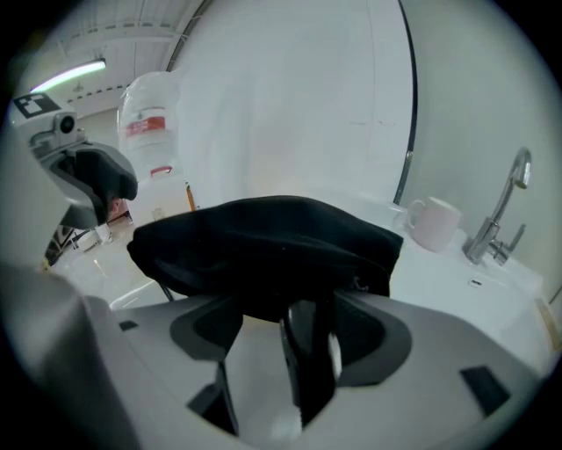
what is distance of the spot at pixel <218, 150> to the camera 68.6 centimeters.
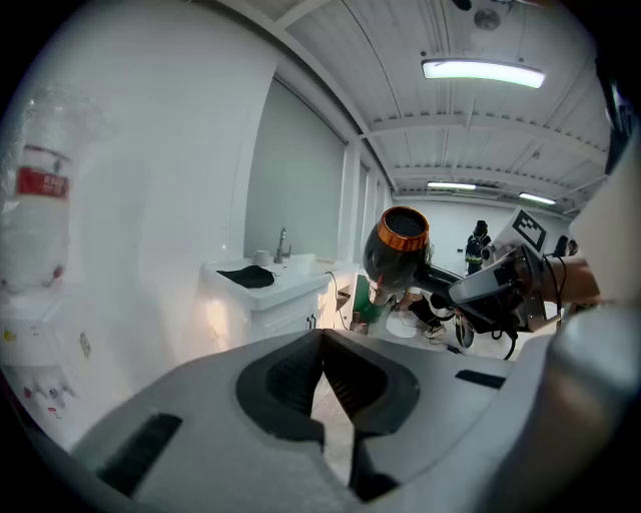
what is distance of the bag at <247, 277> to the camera 60.7 centimeters.
